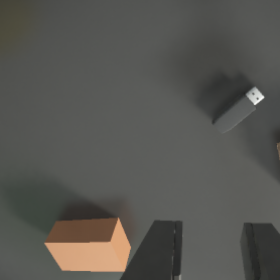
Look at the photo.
(1) How far does the camera sit from the plug at <237, 110> in inches? No need to be exact.
Solution: 6 in
(2) How far does the camera sit from the spot at pixel <191, 203> in inches? No need to be exact.
Solution: 8 in
(3) How far does the camera sit from the spot at pixel <22, 128> in inches? No need to be exact.
Solution: 8 in
(4) How far does the camera sit from the spot at pixel <191, 192> in inches? No need to be exact.
Solution: 8 in
